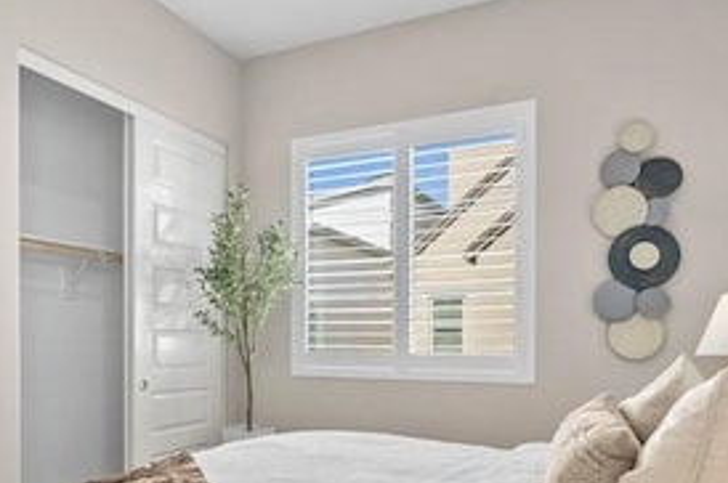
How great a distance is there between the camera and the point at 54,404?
3500 millimetres

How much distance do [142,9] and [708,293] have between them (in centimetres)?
323

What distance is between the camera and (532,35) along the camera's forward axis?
143 inches

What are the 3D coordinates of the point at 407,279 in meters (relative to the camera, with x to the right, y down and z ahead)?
(0.25, 0.25, 3.77)

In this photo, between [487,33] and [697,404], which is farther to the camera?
[487,33]

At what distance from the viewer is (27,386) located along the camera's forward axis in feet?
11.0

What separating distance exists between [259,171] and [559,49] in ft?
6.29

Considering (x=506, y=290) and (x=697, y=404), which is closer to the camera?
(x=697, y=404)

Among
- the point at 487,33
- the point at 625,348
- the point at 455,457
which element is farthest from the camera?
the point at 487,33

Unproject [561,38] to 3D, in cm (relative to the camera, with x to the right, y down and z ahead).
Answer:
(103, -102, 358)

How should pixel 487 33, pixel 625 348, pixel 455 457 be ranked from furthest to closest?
pixel 487 33
pixel 625 348
pixel 455 457

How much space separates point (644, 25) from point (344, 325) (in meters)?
2.24

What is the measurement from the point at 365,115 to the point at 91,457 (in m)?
2.61

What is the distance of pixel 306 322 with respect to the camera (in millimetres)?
4007

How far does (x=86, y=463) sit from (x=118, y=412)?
35 cm

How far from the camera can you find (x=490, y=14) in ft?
12.3

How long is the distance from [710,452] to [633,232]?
2.37 metres

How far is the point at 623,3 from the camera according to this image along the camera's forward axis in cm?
346

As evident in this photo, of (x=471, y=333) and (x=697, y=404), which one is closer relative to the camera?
(x=697, y=404)

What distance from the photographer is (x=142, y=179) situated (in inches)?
139

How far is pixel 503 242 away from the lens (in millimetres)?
3572

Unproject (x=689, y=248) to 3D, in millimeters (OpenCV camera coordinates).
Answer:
(1570, 60, 3176)

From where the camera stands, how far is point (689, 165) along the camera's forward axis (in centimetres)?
323
